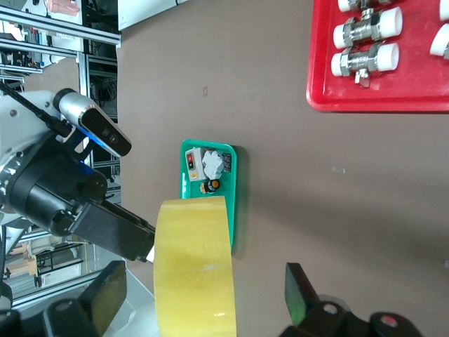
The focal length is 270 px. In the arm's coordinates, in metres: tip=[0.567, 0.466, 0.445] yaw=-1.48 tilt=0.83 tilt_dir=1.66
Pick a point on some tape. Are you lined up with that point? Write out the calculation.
Tape: at (193, 281)
Going straight down, the gripper lands at: (208, 268)
Offset right in the image ≈ -0.003 m
Offset up in the image ≈ -0.006 m
Image right, in the arm's axes = (cos(yaw), sin(yaw)) = (cos(-1.48), sin(-1.48)) = (0.091, -0.996)
Image up, in the arm's axes = (-sin(yaw), cos(yaw)) = (0.996, 0.091)
Move = offset right * image right + offset up * image up = -0.003 * (0.091, -0.996) + (-0.006) * (0.996, 0.091) = (-0.006, 0.002) m
New position = tip + move = (0.567, 0.466) + (-0.006, 0.002) = (0.561, 0.468) m
Distance to move = sqrt((-0.006)^2 + 0.002^2) = 0.006 m
Lined up (within 0.02 m)? 0.006 < 0.02, so yes
